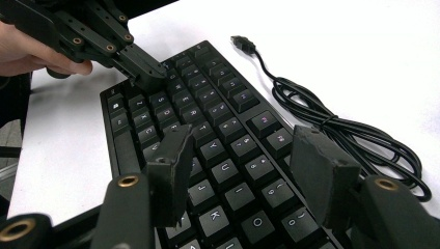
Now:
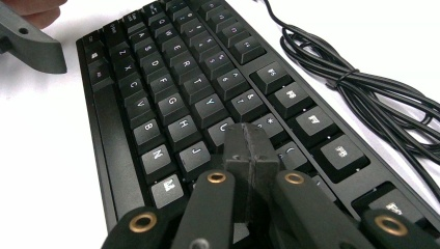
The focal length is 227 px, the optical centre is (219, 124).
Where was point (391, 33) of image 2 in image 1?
[365, 83]
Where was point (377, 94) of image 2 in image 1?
[354, 137]
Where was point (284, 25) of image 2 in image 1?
[275, 78]
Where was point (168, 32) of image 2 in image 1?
[178, 86]
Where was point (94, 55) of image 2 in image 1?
[116, 105]
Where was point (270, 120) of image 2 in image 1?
[263, 161]
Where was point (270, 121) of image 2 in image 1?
[263, 162]
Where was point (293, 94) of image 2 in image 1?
[282, 138]
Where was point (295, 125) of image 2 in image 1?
[283, 164]
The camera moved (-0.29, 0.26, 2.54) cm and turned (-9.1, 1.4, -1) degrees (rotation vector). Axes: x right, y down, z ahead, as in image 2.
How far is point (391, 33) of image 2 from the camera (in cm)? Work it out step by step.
In image 1: (365, 83)
Lens distortion: small
Without the rotation = (365, 83) rotated by (9.1, -1.4, 1) degrees = (364, 48)
Shift in x = 364 - 391 = -27 px
Pixels from centre = 364 - 219 = 145 px
Depth = (focal length * move right - pixels from centre * move ahead) / shift = (227 * (-0.29) - 145 * 2.54) / (-27) = (-65.83 - 368.3) / (-27) = -434.13 / (-27) = 16.1 cm
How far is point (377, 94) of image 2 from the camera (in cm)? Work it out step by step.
In image 1: (354, 137)
Lens distortion: small
Without the rotation = (354, 137) rotated by (9.1, -1.4, 1) degrees = (347, 103)
Shift in x = 347 - 377 = -30 px
Pixels from centre = 347 - 219 = 128 px
Depth = (focal length * move right - pixels from centre * move ahead) / shift = (227 * (-0.29) - 128 * 2.54) / (-30) = (-65.83 - 325.12) / (-30) = -390.95 / (-30) = 13.0 cm
